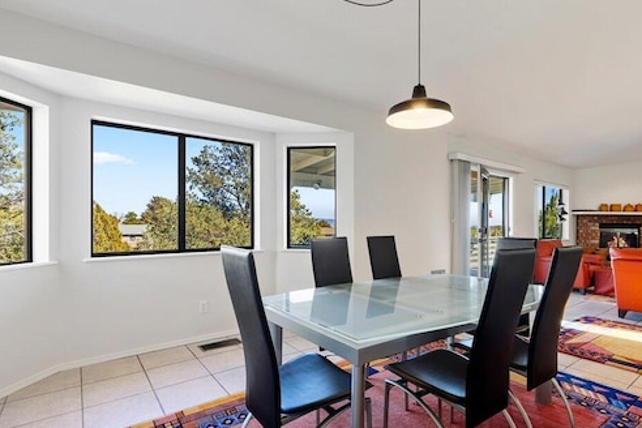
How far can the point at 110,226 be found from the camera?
3.42 metres

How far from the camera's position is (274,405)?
1.35m

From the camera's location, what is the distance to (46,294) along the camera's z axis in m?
2.96

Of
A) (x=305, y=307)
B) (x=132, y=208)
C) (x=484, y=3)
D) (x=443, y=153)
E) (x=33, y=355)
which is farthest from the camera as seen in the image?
(x=443, y=153)

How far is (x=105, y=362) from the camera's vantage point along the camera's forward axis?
3165 millimetres

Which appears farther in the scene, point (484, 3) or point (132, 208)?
point (132, 208)

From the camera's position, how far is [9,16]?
2.38 m

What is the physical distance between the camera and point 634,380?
8.54 ft

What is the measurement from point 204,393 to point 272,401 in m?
1.46

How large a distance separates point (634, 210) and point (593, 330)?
214 inches

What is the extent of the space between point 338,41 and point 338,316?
2.10 meters

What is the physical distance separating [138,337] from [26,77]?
7.33 feet

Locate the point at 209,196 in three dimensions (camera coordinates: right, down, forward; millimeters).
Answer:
(-1188, -185, 3958)

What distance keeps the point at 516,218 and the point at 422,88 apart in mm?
5481

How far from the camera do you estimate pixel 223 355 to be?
3257mm

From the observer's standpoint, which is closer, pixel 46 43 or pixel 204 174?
pixel 46 43

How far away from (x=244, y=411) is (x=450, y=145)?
4.33 m

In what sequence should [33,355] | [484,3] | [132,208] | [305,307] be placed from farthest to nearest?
[132,208] → [33,355] → [484,3] → [305,307]

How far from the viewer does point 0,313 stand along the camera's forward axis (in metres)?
2.63

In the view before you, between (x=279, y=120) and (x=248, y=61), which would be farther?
(x=279, y=120)

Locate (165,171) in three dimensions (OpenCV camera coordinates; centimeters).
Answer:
(-155, -42, 372)

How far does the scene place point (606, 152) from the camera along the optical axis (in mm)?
6853

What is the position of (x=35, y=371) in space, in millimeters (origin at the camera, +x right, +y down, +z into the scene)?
(-2163, 1205, 2842)
